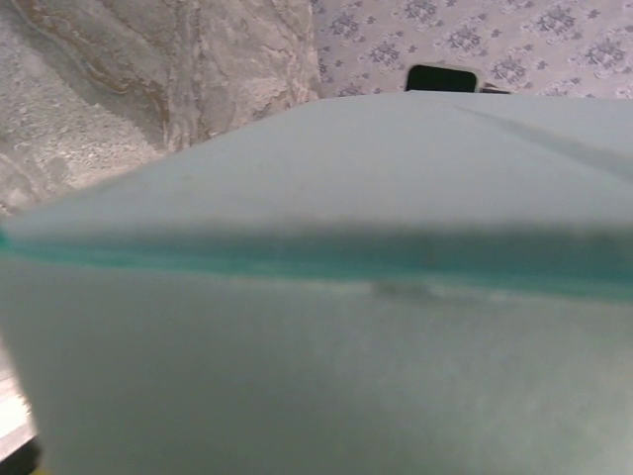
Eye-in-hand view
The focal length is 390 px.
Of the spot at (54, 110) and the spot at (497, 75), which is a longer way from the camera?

the spot at (497, 75)

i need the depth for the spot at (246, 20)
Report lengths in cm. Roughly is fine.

~42 centimetres

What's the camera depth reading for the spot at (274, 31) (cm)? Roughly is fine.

~48 centimetres

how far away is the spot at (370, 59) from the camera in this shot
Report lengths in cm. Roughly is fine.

~65 centimetres

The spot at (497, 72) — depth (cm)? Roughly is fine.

~60 centimetres

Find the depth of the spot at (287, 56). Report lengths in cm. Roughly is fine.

~52 centimetres

